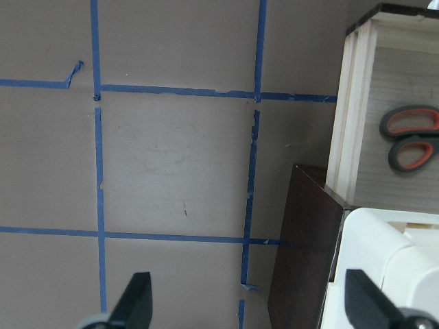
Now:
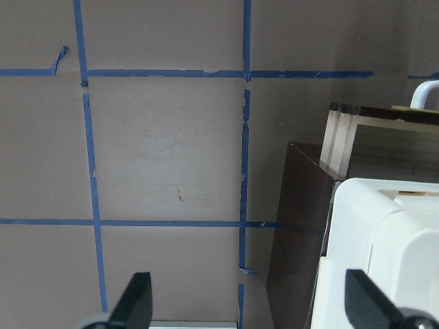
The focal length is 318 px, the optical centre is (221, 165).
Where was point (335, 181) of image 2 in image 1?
[345, 210]
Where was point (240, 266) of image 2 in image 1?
[242, 282]
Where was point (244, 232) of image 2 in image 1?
[247, 248]
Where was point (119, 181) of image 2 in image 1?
[126, 194]
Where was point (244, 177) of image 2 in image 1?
[250, 194]
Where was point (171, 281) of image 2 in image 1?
[172, 295]
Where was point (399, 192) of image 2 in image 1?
[408, 225]
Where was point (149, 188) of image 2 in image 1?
[155, 202]
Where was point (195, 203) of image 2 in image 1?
[200, 218]
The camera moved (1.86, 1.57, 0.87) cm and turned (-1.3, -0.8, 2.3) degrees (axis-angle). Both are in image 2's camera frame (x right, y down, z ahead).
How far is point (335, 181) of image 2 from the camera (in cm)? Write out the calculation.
In image 1: (345, 210)
Lens distortion: small
Corrected for the turn = (345, 210) rotated by (1.3, 0.8, -2.3) degrees = (351, 198)
Shift in y = 198 − 181 = 17 px
Pixels from centre = 198 − 165 = 33 px
Depth = (focal length × move down − pixels from centre × move ahead) / shift = (318 × 1.57 − 33 × 0.87) / 17 = (499.26 − 28.71) / 17 = 470.55 / 17 = 27.7 cm
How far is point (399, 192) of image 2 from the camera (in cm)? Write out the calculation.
In image 1: (408, 225)
Lens distortion: small
Corrected for the turn = (408, 225) rotated by (1.3, 0.8, -2.3) degrees = (415, 210)
Shift in y = 210 − 192 = 18 px
Pixels from centre = 210 − 165 = 45 px
Depth = (focal length × move down − pixels from centre × move ahead) / shift = (318 × 1.57 − 45 × 0.87) / 18 = (499.26 − 39.15) / 18 = 460.11 / 18 = 25.6 cm
